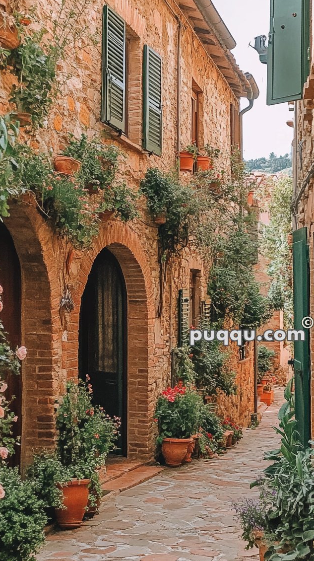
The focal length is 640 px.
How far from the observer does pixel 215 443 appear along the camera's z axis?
32.0ft

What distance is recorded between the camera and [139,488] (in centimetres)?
732

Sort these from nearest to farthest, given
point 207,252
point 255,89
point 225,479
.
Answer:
1. point 225,479
2. point 207,252
3. point 255,89

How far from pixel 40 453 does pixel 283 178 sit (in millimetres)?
12055

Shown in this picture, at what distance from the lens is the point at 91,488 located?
19.6ft

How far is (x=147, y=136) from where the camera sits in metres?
8.40

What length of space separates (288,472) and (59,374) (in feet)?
8.56

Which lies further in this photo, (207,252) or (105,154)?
(207,252)

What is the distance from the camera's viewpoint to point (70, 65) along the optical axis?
6439 millimetres

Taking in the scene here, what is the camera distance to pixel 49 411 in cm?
593

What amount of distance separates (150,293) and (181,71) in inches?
148

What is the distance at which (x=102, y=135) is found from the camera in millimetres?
7177

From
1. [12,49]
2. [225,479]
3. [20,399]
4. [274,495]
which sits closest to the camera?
[274,495]

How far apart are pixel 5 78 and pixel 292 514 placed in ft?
12.6

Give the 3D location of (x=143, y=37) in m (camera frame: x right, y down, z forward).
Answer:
(-0.17, -3.16, 8.52)

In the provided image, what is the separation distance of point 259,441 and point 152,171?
5.62m

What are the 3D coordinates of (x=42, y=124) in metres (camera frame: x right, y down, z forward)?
(-0.98, -1.34, 5.61)

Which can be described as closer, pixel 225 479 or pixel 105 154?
pixel 105 154

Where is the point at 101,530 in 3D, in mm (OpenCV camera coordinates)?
(-508, 2280, 5789)

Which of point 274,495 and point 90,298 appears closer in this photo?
point 274,495

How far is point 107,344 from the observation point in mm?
8847

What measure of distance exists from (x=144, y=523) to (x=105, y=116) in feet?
13.9

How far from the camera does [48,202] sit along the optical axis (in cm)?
569
